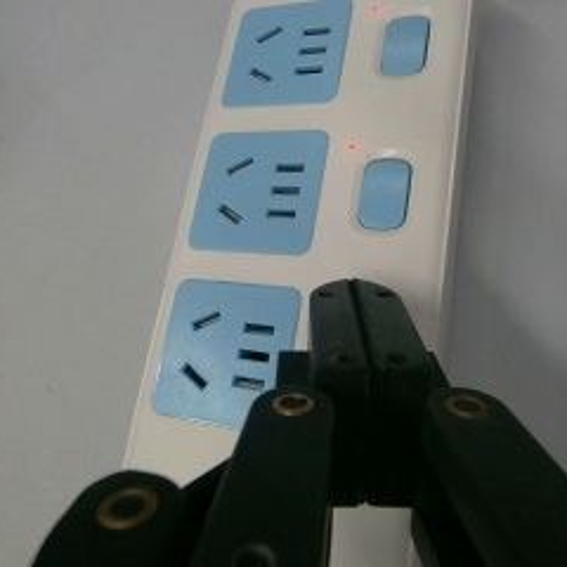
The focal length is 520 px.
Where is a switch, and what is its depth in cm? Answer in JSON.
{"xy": [383, 211], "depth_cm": 11.9}
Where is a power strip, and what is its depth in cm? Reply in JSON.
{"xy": [320, 206], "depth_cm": 12.5}
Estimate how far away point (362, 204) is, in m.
0.121
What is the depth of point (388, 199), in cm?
11.9
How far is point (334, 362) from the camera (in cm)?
7.4
